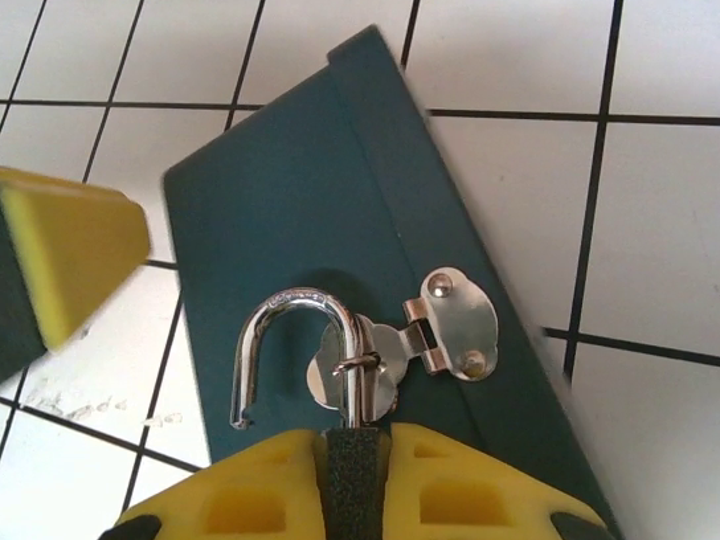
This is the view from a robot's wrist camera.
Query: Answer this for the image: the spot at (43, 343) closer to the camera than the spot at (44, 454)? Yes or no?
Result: Yes.
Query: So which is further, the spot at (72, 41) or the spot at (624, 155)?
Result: The spot at (72, 41).
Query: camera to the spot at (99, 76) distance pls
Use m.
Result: 0.349 m.
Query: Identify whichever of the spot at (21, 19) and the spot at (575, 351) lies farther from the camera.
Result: The spot at (21, 19).
